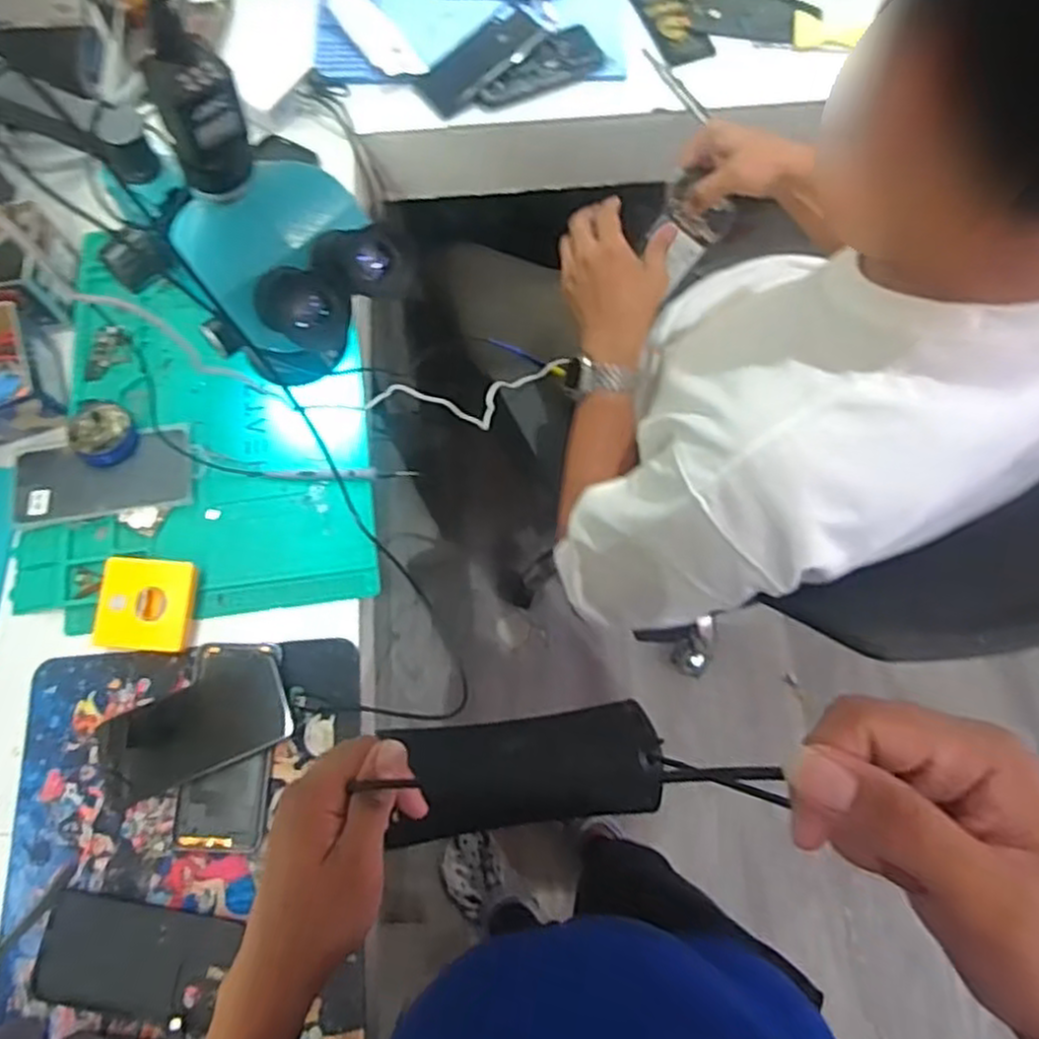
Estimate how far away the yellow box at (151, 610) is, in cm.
68.1
